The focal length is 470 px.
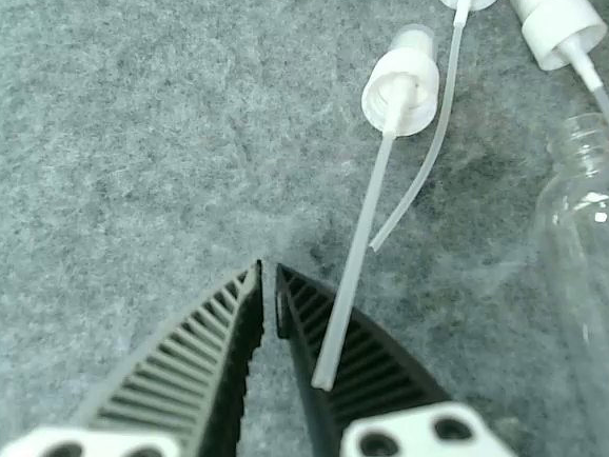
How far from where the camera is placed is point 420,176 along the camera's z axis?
15.2 centimetres

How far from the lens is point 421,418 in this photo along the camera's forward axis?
76 millimetres

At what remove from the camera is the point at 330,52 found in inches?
6.46

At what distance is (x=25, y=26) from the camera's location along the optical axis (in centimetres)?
17.1

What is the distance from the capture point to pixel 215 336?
10.4cm

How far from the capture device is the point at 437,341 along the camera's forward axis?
140 millimetres

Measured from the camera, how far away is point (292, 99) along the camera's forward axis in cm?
16.0

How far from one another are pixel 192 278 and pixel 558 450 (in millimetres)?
116

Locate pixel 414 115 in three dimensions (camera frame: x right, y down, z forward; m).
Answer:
(0.034, -0.034, 0.144)

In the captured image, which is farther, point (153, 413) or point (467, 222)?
point (467, 222)

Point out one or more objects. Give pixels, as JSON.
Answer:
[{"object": "thin dip tube", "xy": [349, 283]}]

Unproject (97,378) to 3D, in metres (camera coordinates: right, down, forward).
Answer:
(-0.060, 0.044, 0.141)

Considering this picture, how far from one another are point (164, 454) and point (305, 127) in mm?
111

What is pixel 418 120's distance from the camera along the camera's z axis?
144 mm

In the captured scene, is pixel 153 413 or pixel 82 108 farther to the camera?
pixel 82 108

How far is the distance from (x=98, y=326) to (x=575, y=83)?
0.17 m

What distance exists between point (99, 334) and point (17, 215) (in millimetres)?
48
